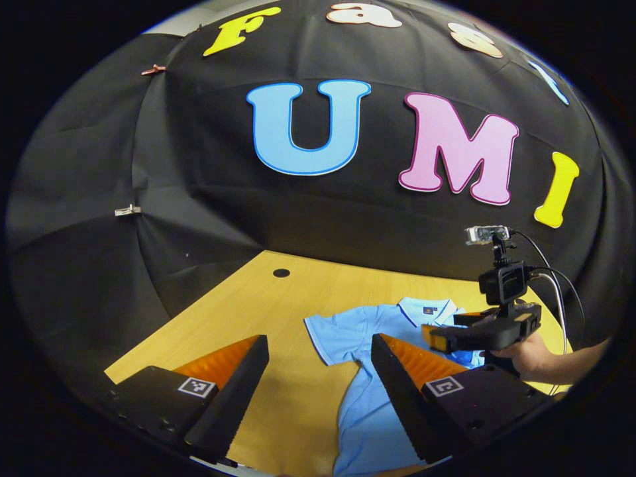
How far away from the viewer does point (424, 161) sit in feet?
1.514

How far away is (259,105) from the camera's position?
1.599 feet

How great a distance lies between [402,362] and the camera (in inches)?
3.84

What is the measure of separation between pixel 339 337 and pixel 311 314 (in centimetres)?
10.2

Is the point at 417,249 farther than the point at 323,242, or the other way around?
the point at 323,242

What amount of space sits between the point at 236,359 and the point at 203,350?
0.331 metres

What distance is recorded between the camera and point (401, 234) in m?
0.592

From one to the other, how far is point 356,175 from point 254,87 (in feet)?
1.454

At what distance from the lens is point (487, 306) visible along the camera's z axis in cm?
45.5

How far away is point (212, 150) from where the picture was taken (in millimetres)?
579

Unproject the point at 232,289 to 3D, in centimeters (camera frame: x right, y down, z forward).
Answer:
(-23.9, 15.9, 55.2)

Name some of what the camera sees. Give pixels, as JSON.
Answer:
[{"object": "shirt", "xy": [364, 417]}]

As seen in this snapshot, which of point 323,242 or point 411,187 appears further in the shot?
point 323,242

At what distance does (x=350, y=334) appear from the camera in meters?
0.406

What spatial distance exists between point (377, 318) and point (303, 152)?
51.0 cm

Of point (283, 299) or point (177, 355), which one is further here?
point (283, 299)

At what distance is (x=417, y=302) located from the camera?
50.3 cm

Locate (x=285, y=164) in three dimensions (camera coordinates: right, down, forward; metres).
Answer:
(-0.091, -0.230, 0.554)
